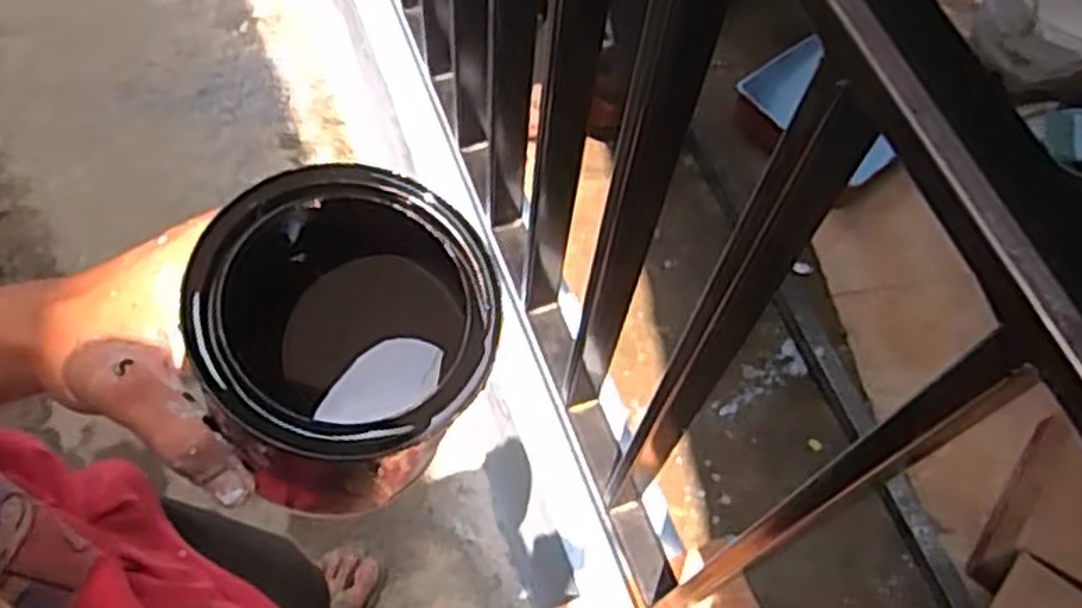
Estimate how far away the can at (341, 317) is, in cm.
35.7
